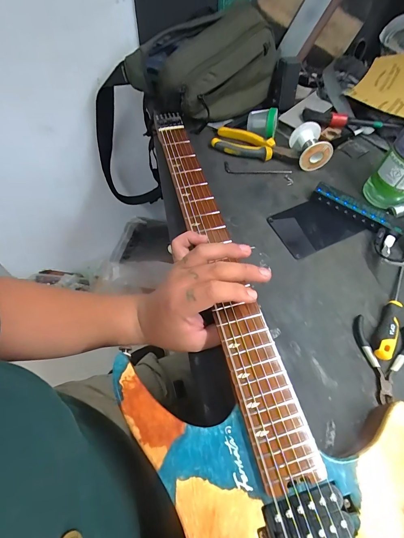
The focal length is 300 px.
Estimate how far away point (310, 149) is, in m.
0.477
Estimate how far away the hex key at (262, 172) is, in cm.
50.0
